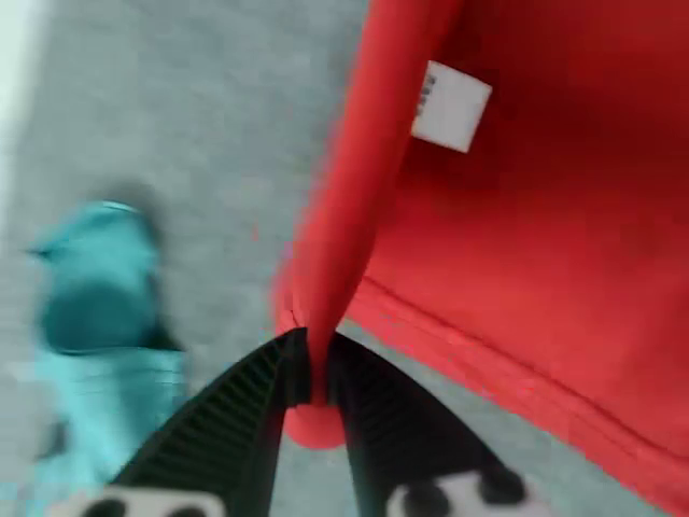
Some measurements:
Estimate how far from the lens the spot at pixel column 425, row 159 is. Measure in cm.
around 17.9 centimetres

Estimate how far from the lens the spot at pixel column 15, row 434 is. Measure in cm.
around 35.3 centimetres

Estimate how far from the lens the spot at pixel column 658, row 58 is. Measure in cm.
around 14.4 centimetres

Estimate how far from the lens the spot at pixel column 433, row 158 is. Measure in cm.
around 17.8 centimetres

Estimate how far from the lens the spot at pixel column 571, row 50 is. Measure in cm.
around 15.7 centimetres

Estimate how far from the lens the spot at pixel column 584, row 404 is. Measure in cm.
around 16.9 centimetres

